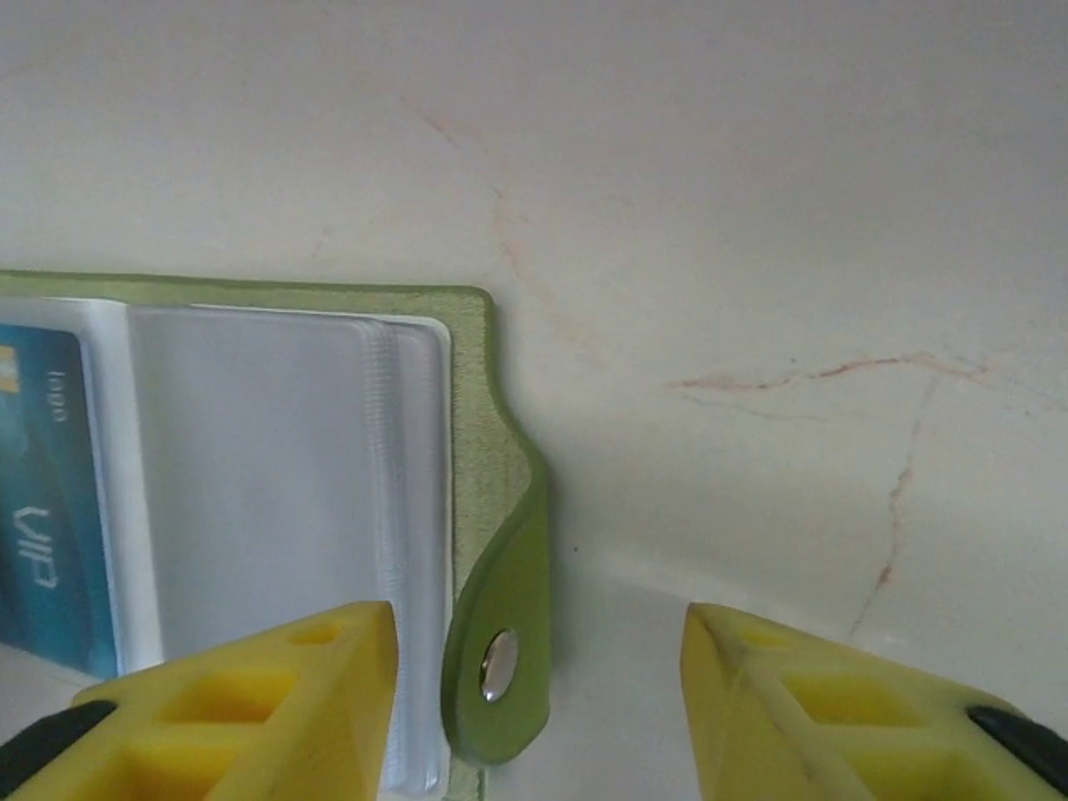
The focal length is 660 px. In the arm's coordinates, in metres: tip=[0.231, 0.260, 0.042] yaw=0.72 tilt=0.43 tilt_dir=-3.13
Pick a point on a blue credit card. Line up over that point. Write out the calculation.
Blue credit card: at (54, 559)
Going straight down, the gripper lands at: (590, 555)
Error right in the image ≈ -0.130 m
Error up in the image ≈ -0.018 m
Image right, in the arm's axes = (cos(yaw), sin(yaw)) = (cos(0.72), sin(0.72)) = (0.752, 0.659)
Image up, in the arm's axes = (-sin(yaw), cos(yaw)) = (-0.659, 0.752)
Move = error right · image right + error up · image up = -0.130 · (0.752, 0.659) + (-0.018) · (-0.659, 0.752) = (-0.086, -0.099) m
New position = tip + move = (0.231, 0.260) + (-0.086, -0.099) = (0.145, 0.161) m
Length of the move = √((-0.086)² + (-0.099)²) = 0.131 m
Lined up already (within 0.02 m)? 0.131 ≥ 0.02, so no
